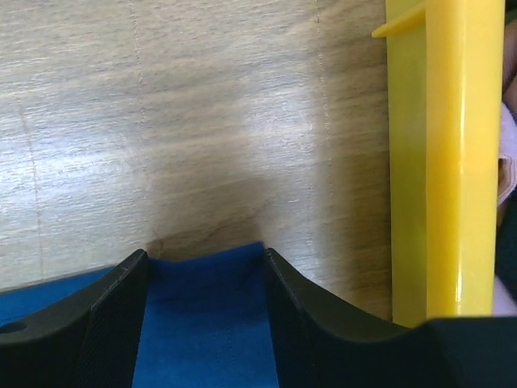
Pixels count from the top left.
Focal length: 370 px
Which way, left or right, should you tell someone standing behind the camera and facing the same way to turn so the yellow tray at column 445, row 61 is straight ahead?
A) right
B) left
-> A)
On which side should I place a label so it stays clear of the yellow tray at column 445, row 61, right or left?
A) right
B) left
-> B)
